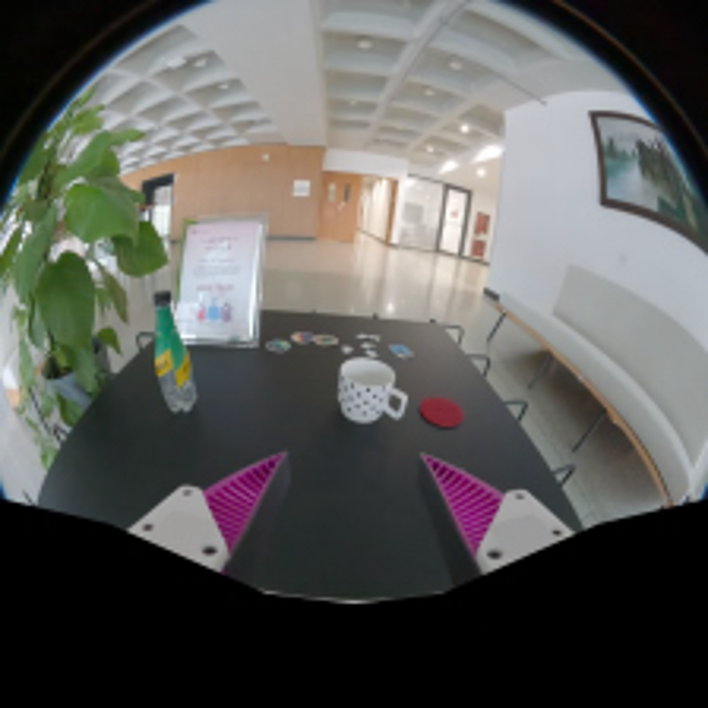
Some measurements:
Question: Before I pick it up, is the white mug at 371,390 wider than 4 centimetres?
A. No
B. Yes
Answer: B. Yes

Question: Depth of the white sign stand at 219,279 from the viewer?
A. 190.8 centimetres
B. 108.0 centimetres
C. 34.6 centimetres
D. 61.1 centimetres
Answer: D. 61.1 centimetres

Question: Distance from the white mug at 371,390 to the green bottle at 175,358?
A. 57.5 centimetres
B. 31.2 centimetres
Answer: B. 31.2 centimetres

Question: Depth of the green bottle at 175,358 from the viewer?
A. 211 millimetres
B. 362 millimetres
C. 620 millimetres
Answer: B. 362 millimetres

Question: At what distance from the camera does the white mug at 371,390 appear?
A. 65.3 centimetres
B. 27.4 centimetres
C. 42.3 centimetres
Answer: C. 42.3 centimetres

